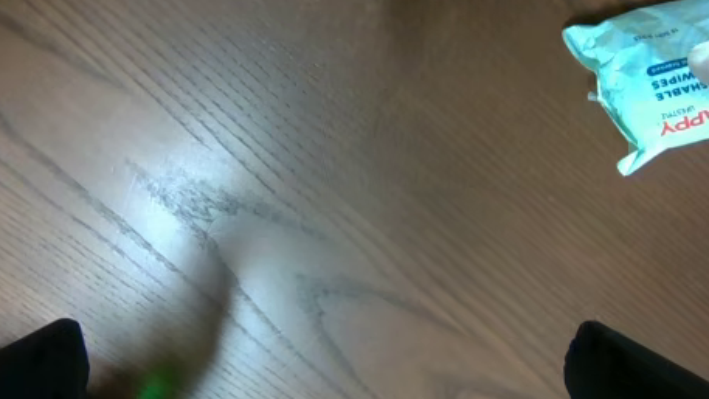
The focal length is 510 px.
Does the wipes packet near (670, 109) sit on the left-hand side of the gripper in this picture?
no

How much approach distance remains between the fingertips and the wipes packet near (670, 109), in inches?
about 6.1 in

